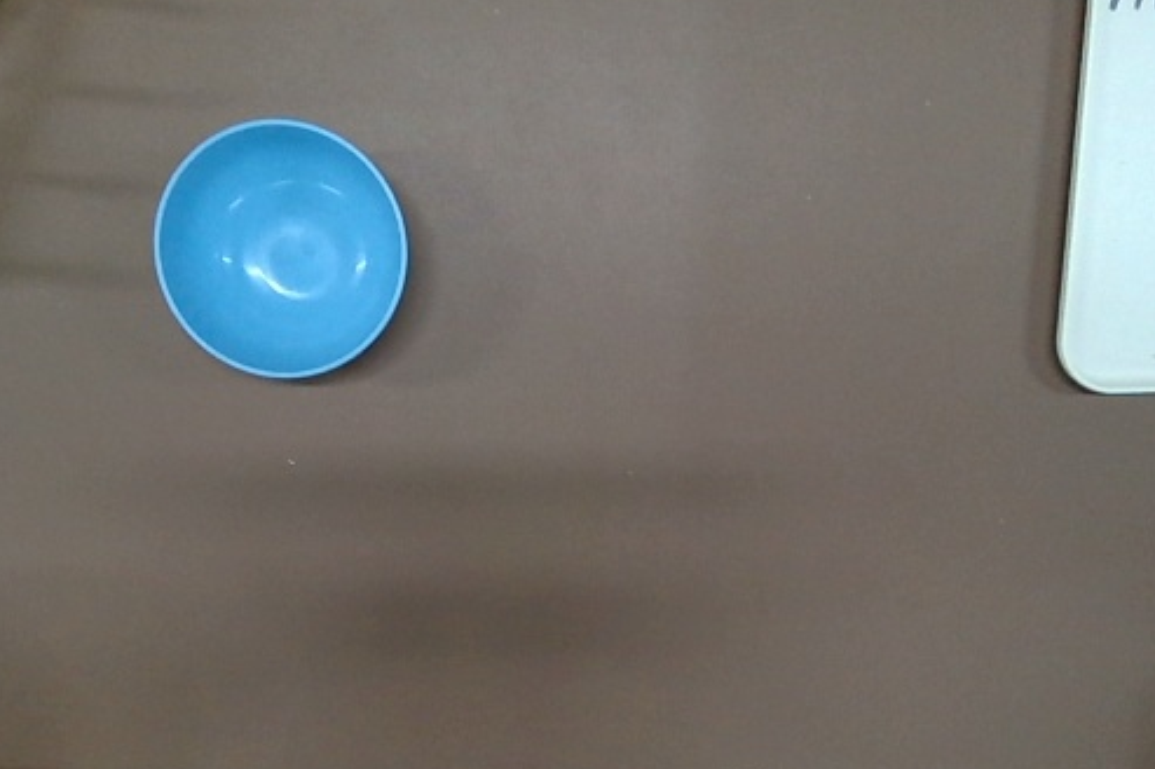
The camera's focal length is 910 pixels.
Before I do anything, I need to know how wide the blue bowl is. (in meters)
0.135m

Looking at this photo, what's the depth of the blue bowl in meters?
0.521m

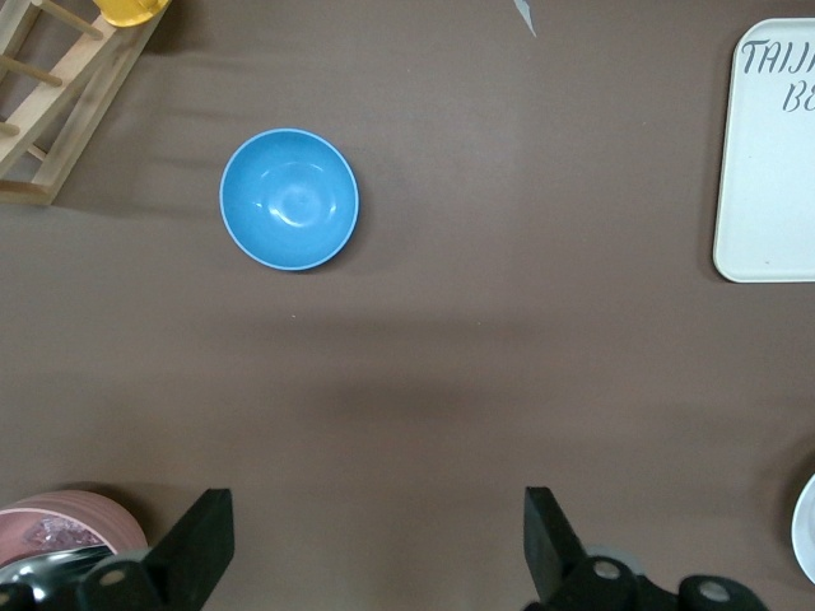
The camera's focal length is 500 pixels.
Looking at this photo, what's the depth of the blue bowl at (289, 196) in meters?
0.517m

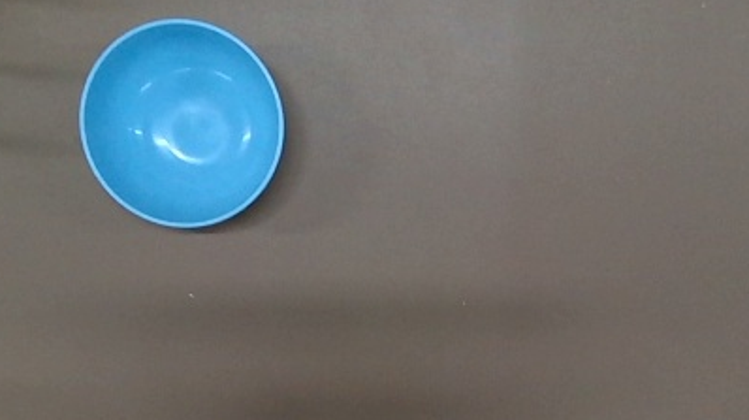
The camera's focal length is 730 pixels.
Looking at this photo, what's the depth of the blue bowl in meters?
0.520m

